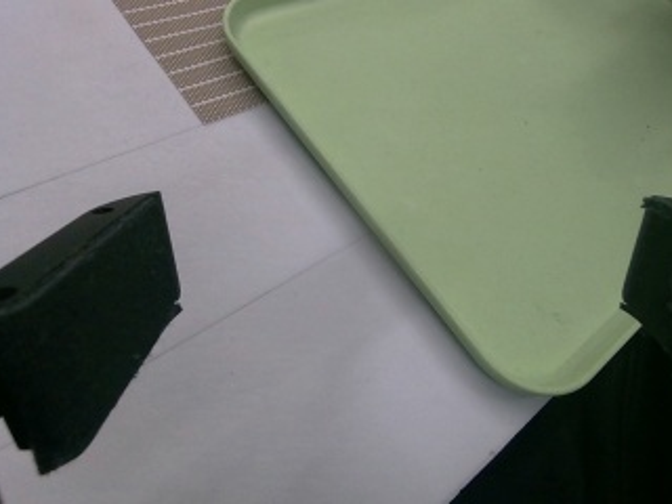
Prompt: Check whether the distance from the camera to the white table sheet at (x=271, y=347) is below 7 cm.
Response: No.

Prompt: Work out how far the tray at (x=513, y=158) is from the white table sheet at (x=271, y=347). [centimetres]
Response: From the tray at (x=513, y=158) to the white table sheet at (x=271, y=347) it is 16.8 cm.

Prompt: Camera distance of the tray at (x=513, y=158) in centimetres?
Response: The tray at (x=513, y=158) appears at a camera distance of 24.9 cm.

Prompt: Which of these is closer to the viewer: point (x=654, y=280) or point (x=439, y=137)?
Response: The nearer to the camera, of point (x=654, y=280) and point (x=439, y=137), is point (x=654, y=280).

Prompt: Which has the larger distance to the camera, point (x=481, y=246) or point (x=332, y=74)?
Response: Of the pair point (x=481, y=246) and point (x=332, y=74), the one farther out is point (x=332, y=74).

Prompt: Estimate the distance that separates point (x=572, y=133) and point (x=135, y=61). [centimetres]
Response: Point (x=572, y=133) and point (x=135, y=61) are 24.9 cm apart.

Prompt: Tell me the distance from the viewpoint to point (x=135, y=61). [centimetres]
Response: The range from the camera to point (x=135, y=61) is 23.8 cm.

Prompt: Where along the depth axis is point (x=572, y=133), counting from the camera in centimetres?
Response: The picture puts point (x=572, y=133) at a depth of 26.7 cm.

